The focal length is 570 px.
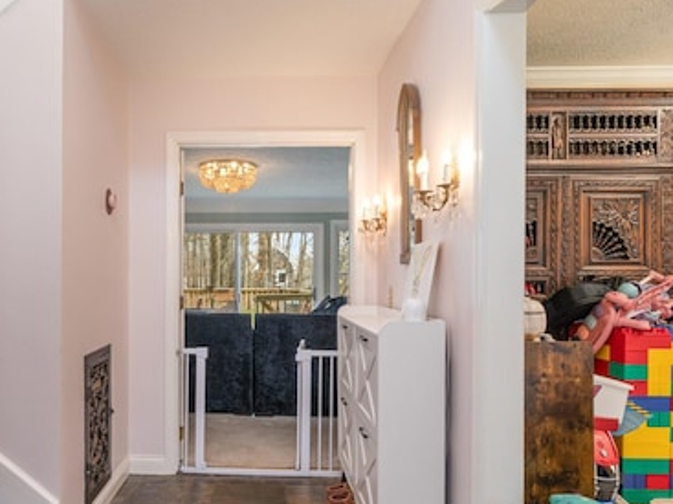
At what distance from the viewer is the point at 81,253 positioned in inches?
99.6

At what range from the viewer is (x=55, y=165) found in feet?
7.34

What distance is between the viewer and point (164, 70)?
11.4ft

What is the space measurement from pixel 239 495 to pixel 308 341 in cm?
190

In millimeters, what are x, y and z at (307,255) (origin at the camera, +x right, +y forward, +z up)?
(-527, 9539, -73)

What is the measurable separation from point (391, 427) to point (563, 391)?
60 centimetres

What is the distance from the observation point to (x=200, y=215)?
911 cm

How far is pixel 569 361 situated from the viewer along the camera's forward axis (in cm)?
208

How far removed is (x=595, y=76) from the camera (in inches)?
161

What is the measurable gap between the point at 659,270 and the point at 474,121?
2.07 meters

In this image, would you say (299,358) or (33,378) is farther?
(299,358)

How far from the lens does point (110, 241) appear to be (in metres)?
3.08

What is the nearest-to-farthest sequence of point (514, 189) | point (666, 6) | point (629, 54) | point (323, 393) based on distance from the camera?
point (514, 189) < point (666, 6) < point (629, 54) < point (323, 393)

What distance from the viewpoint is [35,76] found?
226 cm

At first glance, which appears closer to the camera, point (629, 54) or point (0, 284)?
point (0, 284)

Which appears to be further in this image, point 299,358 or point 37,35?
point 299,358

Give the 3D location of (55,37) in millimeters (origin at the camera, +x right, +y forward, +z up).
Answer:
(-1187, 2296, 909)

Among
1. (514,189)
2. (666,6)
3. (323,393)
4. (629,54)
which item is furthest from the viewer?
(323,393)

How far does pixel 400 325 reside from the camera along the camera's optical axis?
2.23m

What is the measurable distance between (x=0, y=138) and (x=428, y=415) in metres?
2.05

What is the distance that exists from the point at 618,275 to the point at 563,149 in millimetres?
780

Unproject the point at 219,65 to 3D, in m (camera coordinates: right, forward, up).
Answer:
(-0.72, 3.44, 1.13)

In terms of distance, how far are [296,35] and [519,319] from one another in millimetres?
1943
